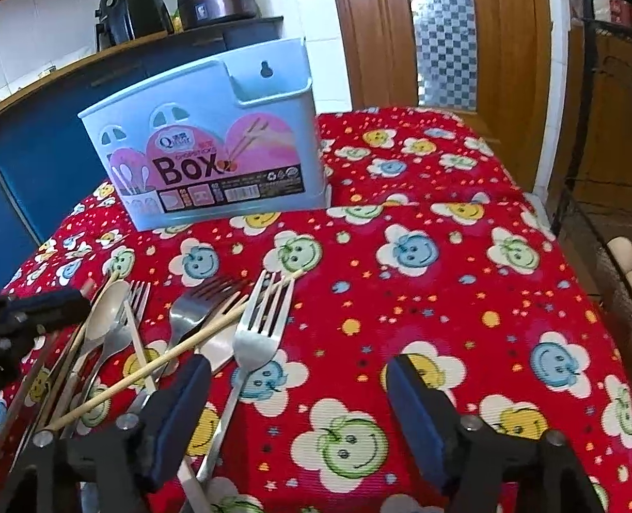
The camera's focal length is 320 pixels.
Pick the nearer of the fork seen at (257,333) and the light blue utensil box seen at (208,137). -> the fork
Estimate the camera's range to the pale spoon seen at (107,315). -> 0.188 m
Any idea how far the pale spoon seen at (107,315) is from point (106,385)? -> 0.058 m
